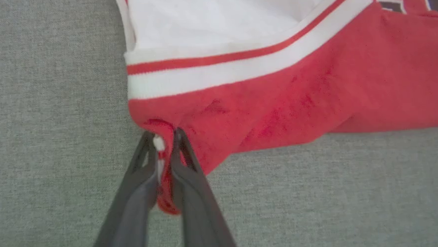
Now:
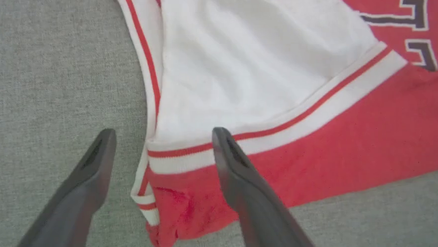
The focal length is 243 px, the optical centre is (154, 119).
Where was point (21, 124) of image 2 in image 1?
[17, 231]
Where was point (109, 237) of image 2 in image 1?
out of view
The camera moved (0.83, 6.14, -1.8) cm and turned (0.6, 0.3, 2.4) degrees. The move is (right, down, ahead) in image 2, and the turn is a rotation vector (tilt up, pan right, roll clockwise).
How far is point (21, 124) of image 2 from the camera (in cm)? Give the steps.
Same point in image 1: (17, 231)
Lens distortion: small
Without the rotation = (17, 231) rotated by (-0.6, -0.3, -2.4) degrees = (20, 240)
Shift in y = 240 - 124 = 116 px
Pixels from centre = 240 - 119 = 121 px
Depth = (focal length * move down - pixels from centre * move ahead) / shift = (243 * 6.14 - 121 * (-1.8)) / 116 = (1492.02 - (-217.8)) / 116 = 1709.82 / 116 = 14.7 cm
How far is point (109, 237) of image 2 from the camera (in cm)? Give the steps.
Same point in image 1: out of view, so can't triangulate
Depth ~ 13.6 cm
